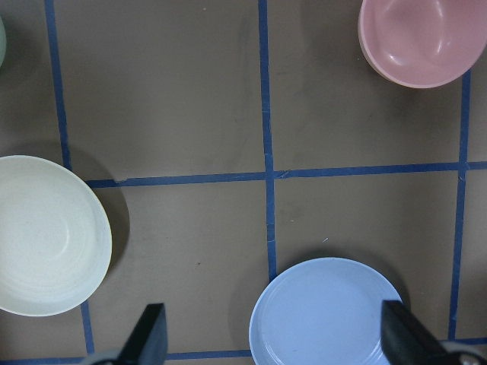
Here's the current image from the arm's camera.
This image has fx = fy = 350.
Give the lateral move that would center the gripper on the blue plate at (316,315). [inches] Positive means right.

3.2

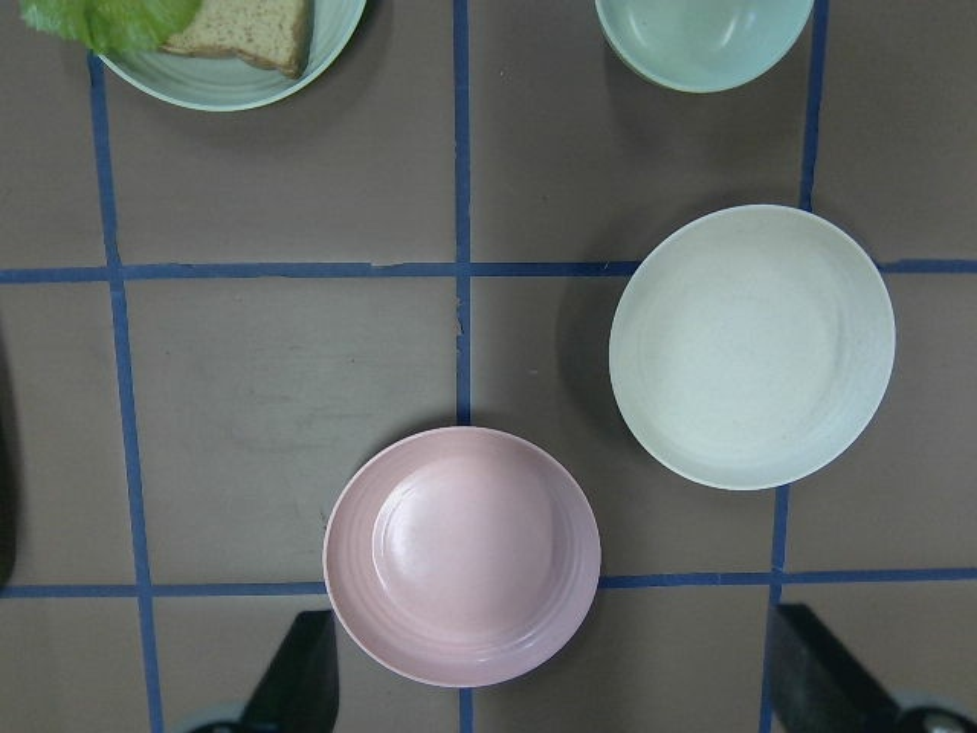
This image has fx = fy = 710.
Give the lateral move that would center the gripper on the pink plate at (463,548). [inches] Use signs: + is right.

-1.5

